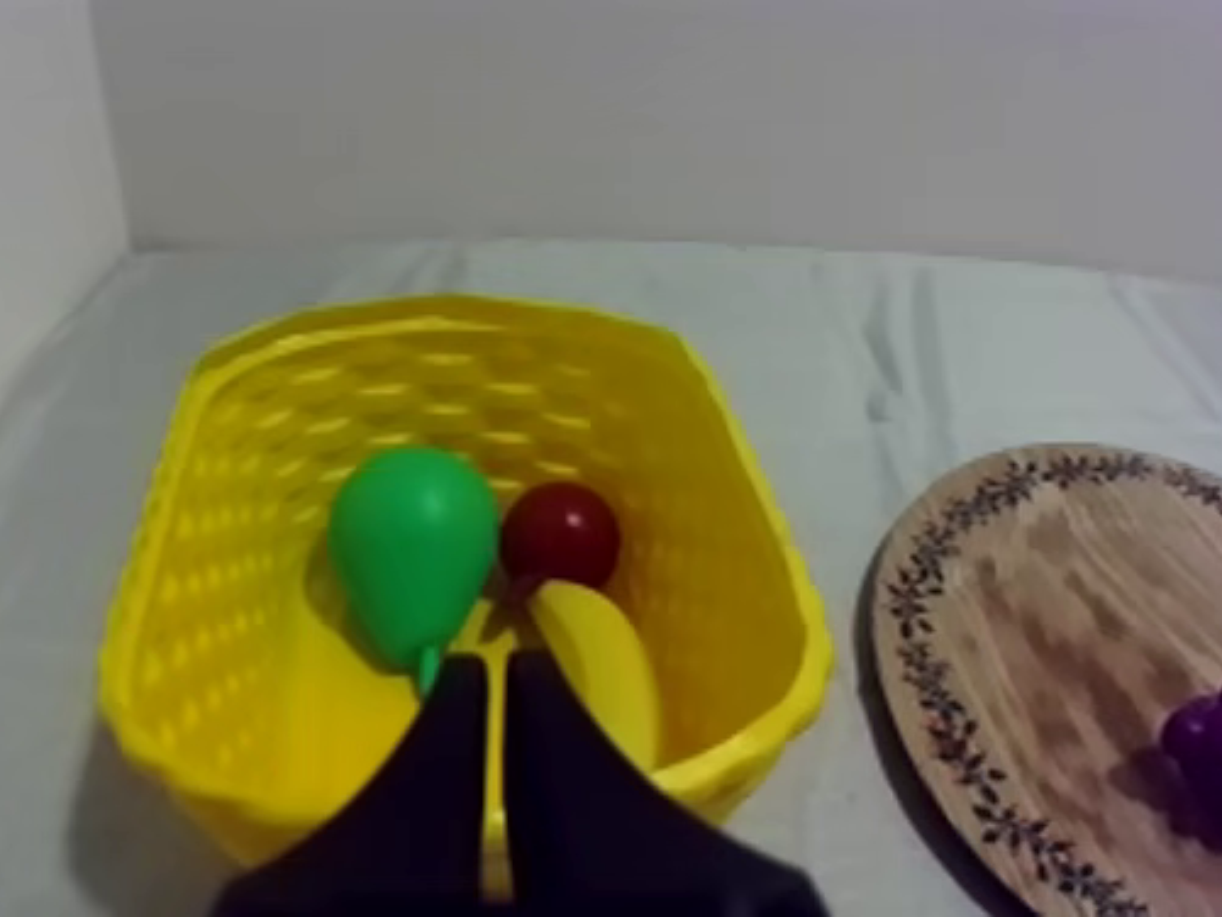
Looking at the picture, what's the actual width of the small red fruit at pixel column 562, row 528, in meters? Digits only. 0.046
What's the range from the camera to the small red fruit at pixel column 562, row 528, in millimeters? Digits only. 364
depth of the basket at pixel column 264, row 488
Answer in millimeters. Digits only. 376
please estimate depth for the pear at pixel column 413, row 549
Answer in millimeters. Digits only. 339
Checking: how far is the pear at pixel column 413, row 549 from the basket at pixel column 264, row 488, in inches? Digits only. 3.0
